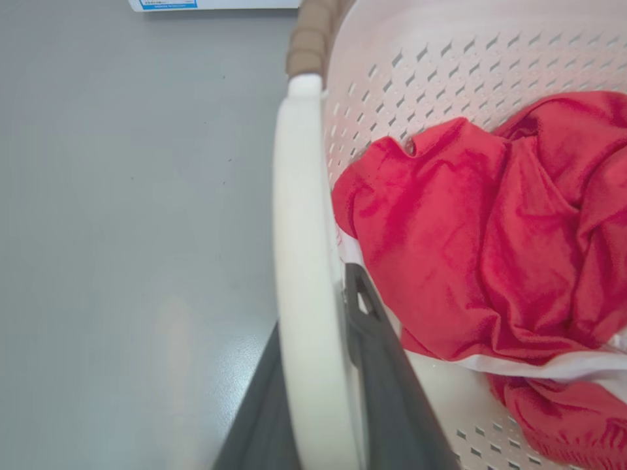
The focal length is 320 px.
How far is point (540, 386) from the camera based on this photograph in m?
0.149

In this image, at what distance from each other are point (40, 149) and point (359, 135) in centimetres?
20.5

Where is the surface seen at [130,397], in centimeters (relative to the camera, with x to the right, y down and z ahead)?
(-10.7, 9.5, 18.7)

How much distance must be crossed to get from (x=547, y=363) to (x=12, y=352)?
293 mm

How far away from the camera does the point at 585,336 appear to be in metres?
0.157

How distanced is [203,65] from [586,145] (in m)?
0.249

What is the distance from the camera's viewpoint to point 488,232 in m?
0.184

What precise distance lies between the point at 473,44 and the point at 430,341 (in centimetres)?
16.2

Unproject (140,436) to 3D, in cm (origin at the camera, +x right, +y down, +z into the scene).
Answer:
(-10.1, 11.7, 18.5)

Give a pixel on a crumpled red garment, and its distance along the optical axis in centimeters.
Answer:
(510, 248), 17.7 centimeters

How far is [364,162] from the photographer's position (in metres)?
0.190

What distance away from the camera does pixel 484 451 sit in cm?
15.3

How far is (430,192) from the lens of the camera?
189 mm

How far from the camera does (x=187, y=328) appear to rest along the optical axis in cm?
19.6

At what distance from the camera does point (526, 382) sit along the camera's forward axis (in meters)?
0.157

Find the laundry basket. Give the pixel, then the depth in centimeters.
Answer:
(510,59), 17.3 centimeters
